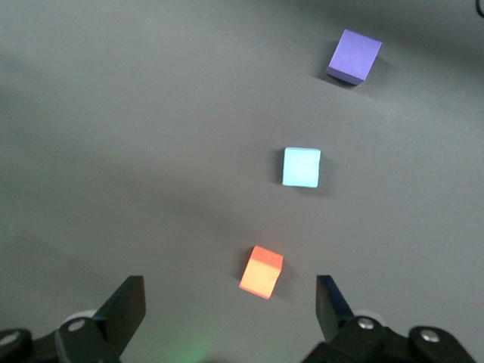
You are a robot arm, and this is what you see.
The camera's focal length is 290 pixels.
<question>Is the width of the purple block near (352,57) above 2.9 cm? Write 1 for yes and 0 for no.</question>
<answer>1</answer>
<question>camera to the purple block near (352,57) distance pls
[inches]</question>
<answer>Approx. 18.2 in</answer>
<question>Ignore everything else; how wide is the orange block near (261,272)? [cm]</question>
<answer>Approx. 6.2 cm</answer>
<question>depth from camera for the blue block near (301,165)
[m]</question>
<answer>Approx. 0.502 m</answer>
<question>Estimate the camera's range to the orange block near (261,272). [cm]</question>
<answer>Approx. 54.2 cm</answer>
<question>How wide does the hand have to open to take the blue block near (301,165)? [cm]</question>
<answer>Approx. 6.1 cm</answer>
